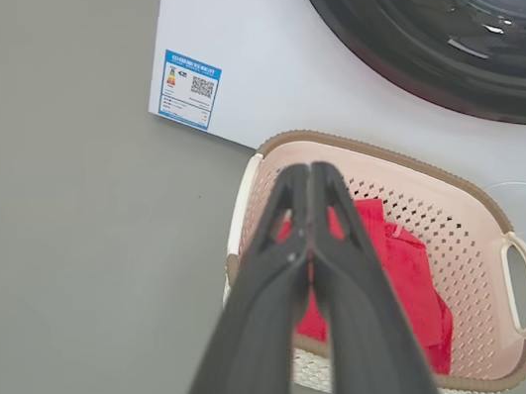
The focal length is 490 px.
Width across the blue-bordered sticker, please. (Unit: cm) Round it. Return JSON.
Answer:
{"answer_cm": 7}
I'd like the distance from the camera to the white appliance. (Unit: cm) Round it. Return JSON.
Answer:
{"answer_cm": 59}
